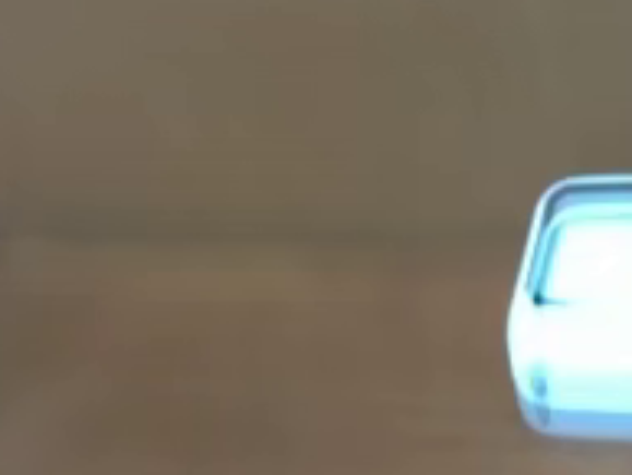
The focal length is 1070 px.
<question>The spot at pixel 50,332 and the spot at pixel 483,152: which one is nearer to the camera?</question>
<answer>spot at pixel 483,152</answer>
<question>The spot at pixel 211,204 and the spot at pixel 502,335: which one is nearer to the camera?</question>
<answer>spot at pixel 502,335</answer>
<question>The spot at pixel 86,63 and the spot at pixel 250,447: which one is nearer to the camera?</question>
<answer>spot at pixel 250,447</answer>
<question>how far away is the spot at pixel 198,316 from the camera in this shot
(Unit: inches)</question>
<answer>33.6</answer>
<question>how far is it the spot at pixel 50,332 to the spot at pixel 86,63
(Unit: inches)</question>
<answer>8.5</answer>
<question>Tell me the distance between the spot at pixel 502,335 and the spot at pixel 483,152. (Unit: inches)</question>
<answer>5.3</answer>
